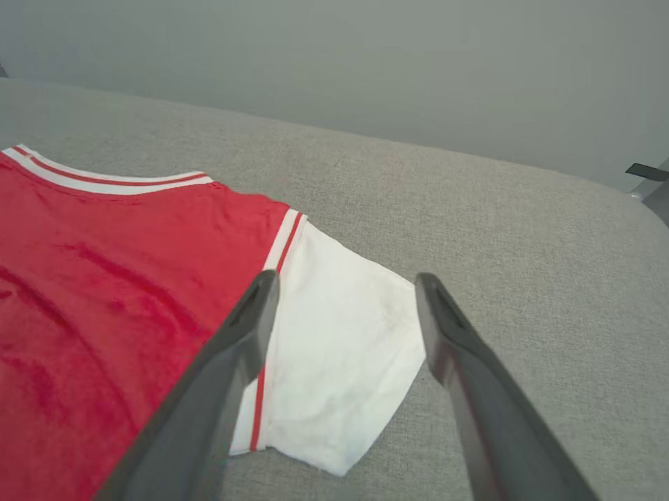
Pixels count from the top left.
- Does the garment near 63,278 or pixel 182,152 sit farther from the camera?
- pixel 182,152
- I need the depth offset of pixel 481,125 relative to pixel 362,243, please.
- ~220 millimeters
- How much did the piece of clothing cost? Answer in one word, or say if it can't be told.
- Unknown
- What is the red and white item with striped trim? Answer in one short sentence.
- It is a shirt.
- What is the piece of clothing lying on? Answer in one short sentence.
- It is lying on a grey fabric-like surface.
